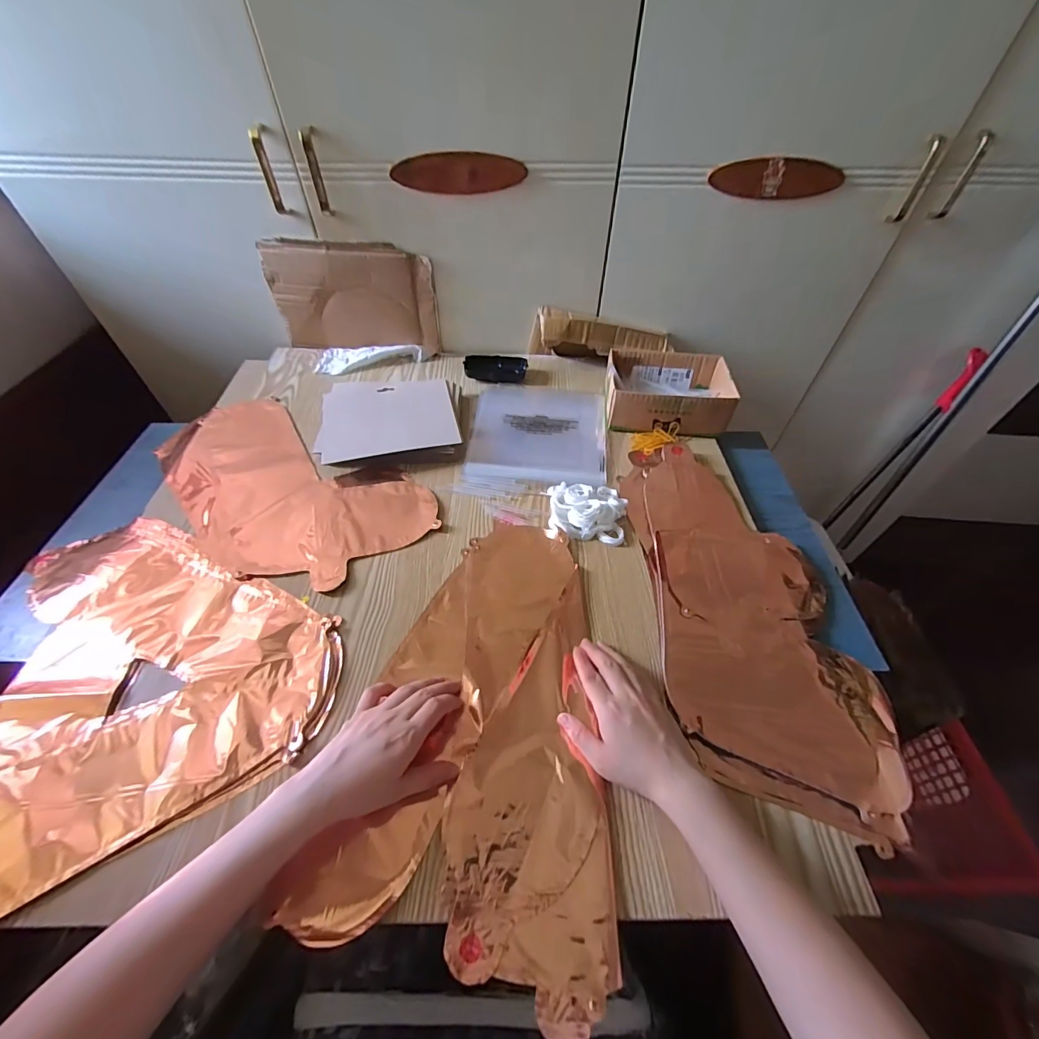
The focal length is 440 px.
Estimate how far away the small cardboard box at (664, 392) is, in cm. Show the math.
Edge pixels: (606, 388), (739, 398)
True size: about 21.1 cm
Apparent size = sqrt((739 - 606)^2 + (398 - 388)^2) = 133 px
Depth = focal length * true size / apparent size = 440 * 21.1 / 133 = 69.8 cm
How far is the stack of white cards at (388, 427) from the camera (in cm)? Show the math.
Edge pixels: (317, 433), (456, 411)
True size: about 21.1 cm
Apparent size = sqrt((456 - 317)^2 + (433 - 411)^2) = 141 px
Depth = focal length * true size / apparent size = 440 * 21.1 / 141 = 65.8 cm
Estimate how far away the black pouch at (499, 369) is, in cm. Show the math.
Edge pixels: (463, 366), (527, 368)
True size: about 11.3 cm
Apparent size = sqrt((527 - 463)^2 + (368 - 366)^2) = 64 px
Depth = focal length * true size / apparent size = 440 * 11.3 / 64 = 77.7 cm
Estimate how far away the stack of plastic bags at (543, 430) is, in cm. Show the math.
Edge pixels: (468, 440), (605, 440)
True size: about 21.3 cm
Apparent size = 605 - 468 = 137 px
Depth = focal length * true size / apparent size = 440 * 21.3 / 137 = 68.4 cm
